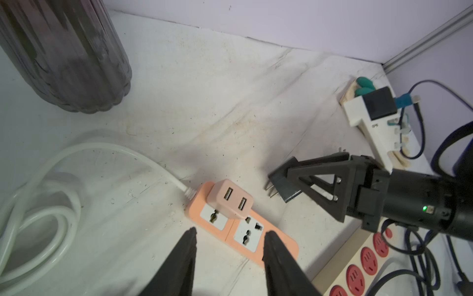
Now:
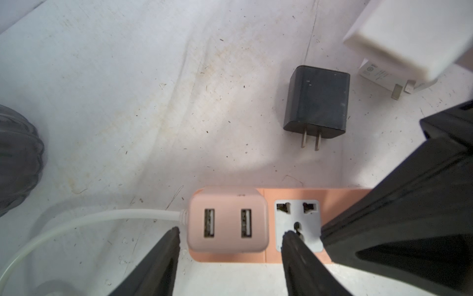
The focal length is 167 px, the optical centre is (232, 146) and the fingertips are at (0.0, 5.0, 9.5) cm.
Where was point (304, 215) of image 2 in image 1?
[254, 229]
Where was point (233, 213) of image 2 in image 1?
[239, 197]
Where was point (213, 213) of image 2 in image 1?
[231, 191]
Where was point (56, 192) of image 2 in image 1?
[115, 123]
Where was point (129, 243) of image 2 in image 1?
[142, 186]
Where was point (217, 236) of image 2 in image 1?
[228, 201]
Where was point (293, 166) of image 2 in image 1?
[258, 201]
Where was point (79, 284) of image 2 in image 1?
[91, 190]
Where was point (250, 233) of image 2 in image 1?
[241, 209]
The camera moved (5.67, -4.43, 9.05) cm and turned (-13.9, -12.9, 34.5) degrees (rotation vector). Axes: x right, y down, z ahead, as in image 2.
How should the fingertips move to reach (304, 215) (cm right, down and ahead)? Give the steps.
Match in image 1: (254, 229)
Lens distortion: small
With the camera's turn undone = (254, 229) rotated by (13.9, 12.9, -34.5) degrees = (322, 152)
Parallax in y = 152 - 215 = -63 px
Pixels from centre = 152 - 146 = 6 px
Depth = (focal length · move down - pixels from centre · move ahead) / parallax = (167 · (-4.43) - 6 · 9.05) / (-63) = (-739.81 - 54.3) / (-63) = -794.11 / (-63) = 12.6 cm
Right of the camera ≈ 5.4 cm
Down from the camera ≈ 4.9 cm
From the fingertips = (right, down, depth) - fingertips = (5.4, 4.9, 12.6) - (0.0, 5.0, 9.5) = (5.4, -0.1, 3.1) cm
Would the fingertips close on that exact spot? no
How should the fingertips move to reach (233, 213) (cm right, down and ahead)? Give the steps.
Match in image 1: (239, 197)
Lens distortion: small
With the camera's turn undone = (239, 197) rotated by (13.9, 12.9, -34.5) degrees = (291, 134)
Parallax in y = 134 - 213 = -79 px
Pixels from centre = 134 - 146 = -12 px
Depth = (focal length · move down - pixels from centre · move ahead) / parallax = (167 · (-4.43) - (-12) · 9.05) / (-79) = (-739.81 - (-108.6)) / (-79) = -631.21 / (-79) = 8.0 cm
Right of the camera ≈ 0.0 cm
Down from the camera ≈ 3.0 cm
From the fingertips = (right, down, depth) - fingertips = (0.0, 3.0, 8.0) - (0.0, 5.0, 9.5) = (0.0, -2.0, -1.5) cm
Would the fingertips close on that exact spot? no
